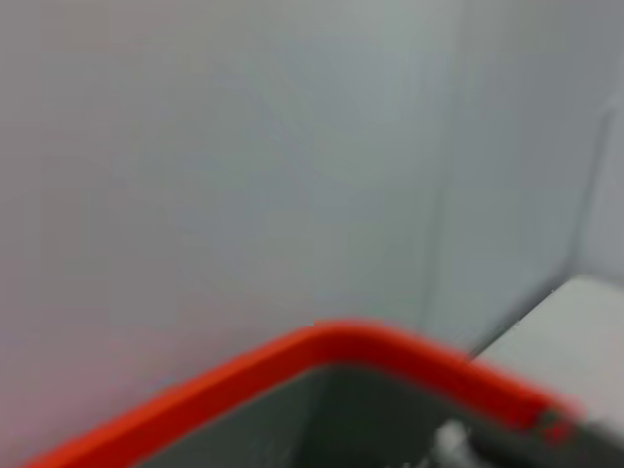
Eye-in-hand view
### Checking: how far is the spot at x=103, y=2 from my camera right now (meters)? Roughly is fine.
0.25 m

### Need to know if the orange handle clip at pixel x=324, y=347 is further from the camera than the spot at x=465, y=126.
no

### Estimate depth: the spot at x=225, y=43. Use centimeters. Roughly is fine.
30 cm

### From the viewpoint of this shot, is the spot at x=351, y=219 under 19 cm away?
no

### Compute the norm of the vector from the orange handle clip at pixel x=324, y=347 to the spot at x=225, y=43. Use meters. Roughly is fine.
0.18 m

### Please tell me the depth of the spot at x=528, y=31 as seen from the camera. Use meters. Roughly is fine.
0.54 m

